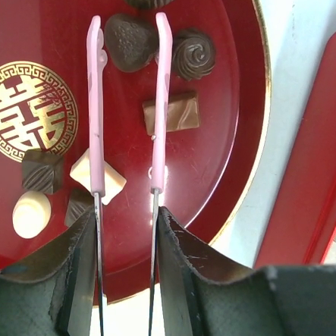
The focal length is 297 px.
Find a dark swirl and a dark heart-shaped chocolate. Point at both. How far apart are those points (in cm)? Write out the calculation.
Dark swirl: pixel (194, 55), depth: about 16.7 cm
Dark heart-shaped chocolate: pixel (130, 40), depth: about 16.6 cm
Offset in the image plane: about 3.7 cm
Depth offset = 16.7 - 16.6 = 0.1 cm
Total distance = sqrt(offset in the image plane^2 + depth offset^2) = sqrt(3.7^2 + 0.1^2) = 3.7 cm
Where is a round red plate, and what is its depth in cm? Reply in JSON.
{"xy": [219, 145], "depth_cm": 19.9}
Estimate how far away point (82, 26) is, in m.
0.18
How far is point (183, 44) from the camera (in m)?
0.17
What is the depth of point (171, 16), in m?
0.17
